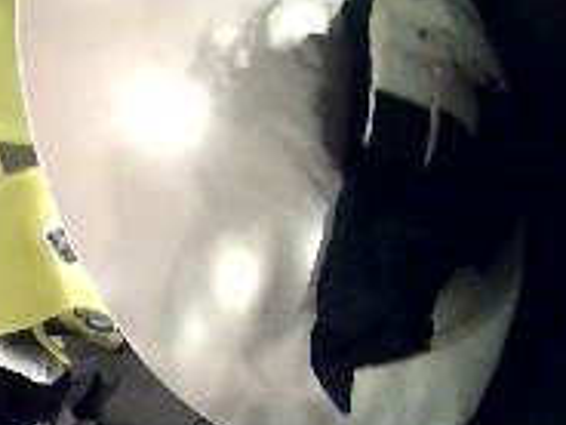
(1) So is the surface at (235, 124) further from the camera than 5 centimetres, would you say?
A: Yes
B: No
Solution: A
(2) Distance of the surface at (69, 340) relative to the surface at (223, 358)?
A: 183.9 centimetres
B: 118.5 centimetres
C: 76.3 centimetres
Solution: A
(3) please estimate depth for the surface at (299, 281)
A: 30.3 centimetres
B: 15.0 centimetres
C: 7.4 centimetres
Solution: B
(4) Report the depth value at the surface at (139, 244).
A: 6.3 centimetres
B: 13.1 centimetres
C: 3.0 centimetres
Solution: B
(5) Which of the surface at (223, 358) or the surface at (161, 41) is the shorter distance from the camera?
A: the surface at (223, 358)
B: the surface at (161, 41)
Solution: B
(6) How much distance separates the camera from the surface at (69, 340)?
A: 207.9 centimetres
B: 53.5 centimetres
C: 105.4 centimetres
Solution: C
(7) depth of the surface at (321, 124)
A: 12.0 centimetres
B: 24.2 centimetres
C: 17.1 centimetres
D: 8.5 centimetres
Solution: A
